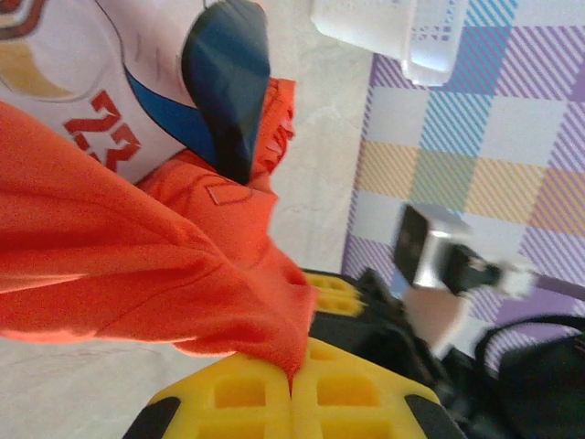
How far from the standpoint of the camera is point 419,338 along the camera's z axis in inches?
7.89

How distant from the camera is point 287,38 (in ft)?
1.038

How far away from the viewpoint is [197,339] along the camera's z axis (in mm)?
82

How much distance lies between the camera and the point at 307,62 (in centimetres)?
35.7

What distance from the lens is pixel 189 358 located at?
0.308m

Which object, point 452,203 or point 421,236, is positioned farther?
point 452,203

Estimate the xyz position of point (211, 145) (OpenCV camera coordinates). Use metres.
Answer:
(-0.039, -0.039, 0.186)

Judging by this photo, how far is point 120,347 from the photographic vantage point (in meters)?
0.238

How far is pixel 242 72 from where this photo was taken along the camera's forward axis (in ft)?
0.553

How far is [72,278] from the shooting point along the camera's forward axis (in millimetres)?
95

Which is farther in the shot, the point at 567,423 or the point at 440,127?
the point at 440,127

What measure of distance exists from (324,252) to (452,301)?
13.64 inches

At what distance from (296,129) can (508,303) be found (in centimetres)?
43.4

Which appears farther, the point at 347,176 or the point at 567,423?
the point at 347,176

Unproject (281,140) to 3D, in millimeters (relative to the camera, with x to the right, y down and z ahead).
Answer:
(-4, -62, 280)

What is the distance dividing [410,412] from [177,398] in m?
0.040

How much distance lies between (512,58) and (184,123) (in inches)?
19.61
